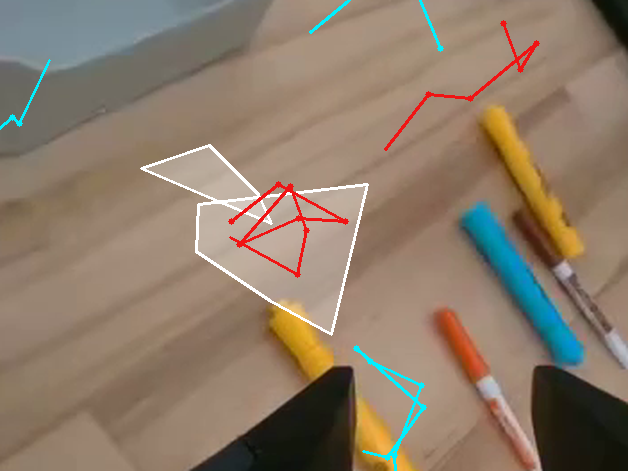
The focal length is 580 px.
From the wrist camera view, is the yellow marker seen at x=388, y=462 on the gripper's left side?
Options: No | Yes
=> Yes
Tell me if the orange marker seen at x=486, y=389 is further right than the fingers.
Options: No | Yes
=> Yes
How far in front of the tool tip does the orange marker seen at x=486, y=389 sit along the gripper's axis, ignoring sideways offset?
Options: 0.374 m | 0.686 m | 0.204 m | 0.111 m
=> 0.204 m
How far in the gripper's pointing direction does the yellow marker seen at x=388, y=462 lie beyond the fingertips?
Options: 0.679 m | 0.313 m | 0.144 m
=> 0.144 m
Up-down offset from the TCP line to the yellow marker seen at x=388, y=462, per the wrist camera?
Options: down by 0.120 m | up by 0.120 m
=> down by 0.120 m
